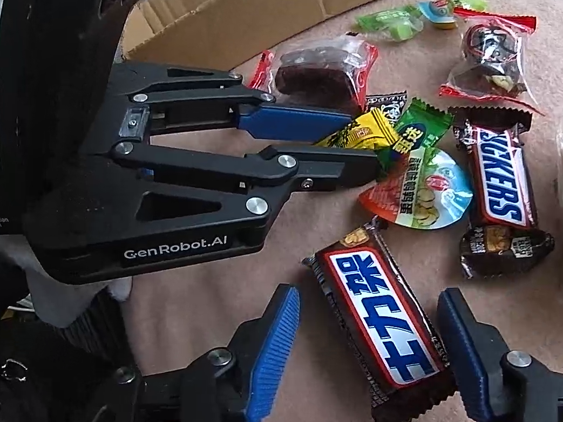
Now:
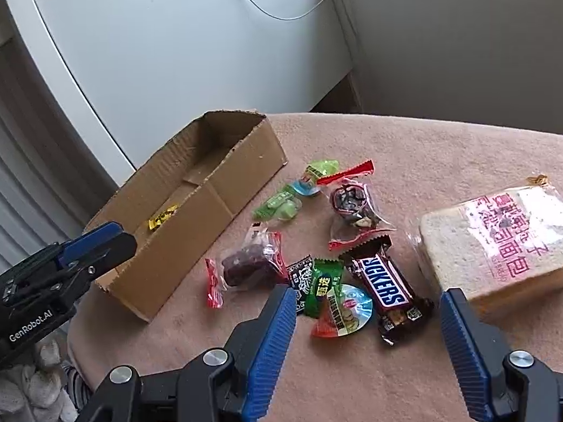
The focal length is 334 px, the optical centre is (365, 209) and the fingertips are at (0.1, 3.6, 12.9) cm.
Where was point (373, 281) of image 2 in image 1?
[488, 166]
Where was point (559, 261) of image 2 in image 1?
out of view
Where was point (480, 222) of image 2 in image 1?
out of view
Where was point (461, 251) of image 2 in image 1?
out of view
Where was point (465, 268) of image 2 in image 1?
out of view
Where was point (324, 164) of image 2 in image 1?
out of view
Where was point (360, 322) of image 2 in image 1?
[439, 220]
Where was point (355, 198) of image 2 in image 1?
[503, 47]
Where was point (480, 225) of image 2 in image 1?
out of view
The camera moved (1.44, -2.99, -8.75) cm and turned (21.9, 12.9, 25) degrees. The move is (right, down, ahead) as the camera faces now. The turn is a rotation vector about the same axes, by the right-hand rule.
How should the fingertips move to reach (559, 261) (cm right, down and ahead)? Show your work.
In image 1: out of view, so can't triangulate
Depth ≈ 17.4 cm
Right of the camera ≈ 11.7 cm
Down from the camera ≈ 3.1 cm
Offset = (right, down, depth) - fingertips = (11.7, 3.1, 17.4) - (0.1, 3.6, 12.9) = (11.6, -0.5, 4.5) cm
Between the fingers? no
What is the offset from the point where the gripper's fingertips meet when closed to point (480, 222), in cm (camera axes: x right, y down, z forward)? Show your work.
In image 1: out of view, so can't triangulate
Depth ≈ 21.5 cm
Right of the camera ≈ 7.8 cm
Down from the camera ≈ 0.9 cm
Offset = (right, down, depth) - fingertips = (7.8, 0.9, 21.5) - (0.1, 3.6, 12.9) = (7.7, -2.7, 8.6) cm
Between the fingers? no
